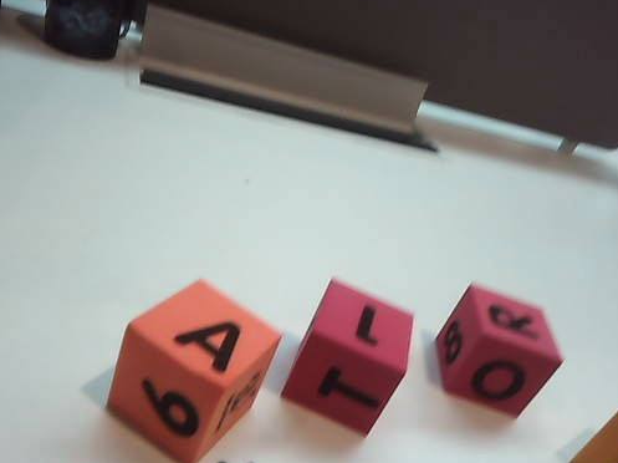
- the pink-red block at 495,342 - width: 0.07 meters
